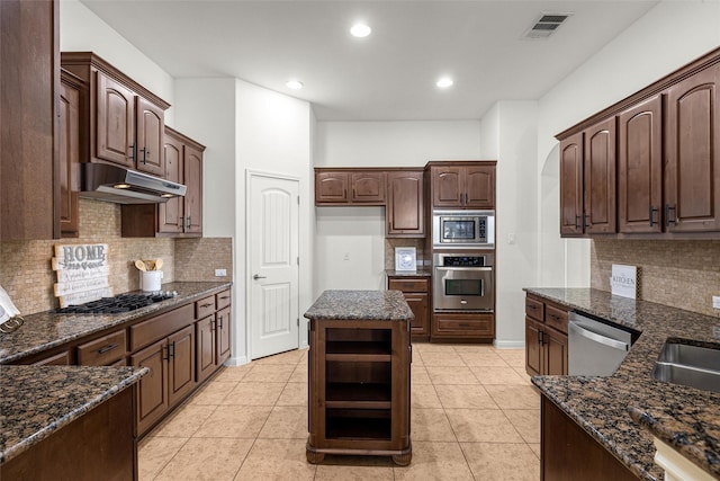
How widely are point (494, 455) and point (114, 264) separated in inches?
128

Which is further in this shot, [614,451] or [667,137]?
[667,137]

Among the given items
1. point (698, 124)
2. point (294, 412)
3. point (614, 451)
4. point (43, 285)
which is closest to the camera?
point (614, 451)

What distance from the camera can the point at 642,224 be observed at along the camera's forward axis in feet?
7.65

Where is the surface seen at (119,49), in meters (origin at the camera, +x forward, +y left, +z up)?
(3.08, 2.12, 1.69)

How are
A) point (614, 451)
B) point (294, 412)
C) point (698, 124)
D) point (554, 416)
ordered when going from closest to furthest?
point (614, 451) → point (554, 416) → point (698, 124) → point (294, 412)

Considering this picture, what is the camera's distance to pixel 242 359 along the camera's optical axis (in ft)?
12.5

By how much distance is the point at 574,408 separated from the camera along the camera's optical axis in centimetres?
101

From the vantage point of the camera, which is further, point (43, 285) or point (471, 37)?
point (471, 37)

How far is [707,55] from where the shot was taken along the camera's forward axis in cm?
187

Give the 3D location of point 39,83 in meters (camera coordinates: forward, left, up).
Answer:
(1.30, 1.19, 0.58)

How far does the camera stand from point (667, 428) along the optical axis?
21.9 inches

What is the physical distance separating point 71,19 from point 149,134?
0.91 m

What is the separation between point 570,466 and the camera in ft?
3.67

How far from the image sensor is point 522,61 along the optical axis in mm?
3477

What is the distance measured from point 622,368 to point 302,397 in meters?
2.47

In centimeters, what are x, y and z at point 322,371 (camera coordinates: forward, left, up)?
(215, 23, -80)

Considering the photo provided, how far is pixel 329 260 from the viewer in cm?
518

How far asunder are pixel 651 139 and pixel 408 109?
3030 mm

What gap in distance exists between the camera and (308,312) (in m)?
2.15

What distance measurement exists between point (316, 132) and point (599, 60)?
136 inches

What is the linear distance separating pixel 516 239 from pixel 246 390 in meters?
3.54
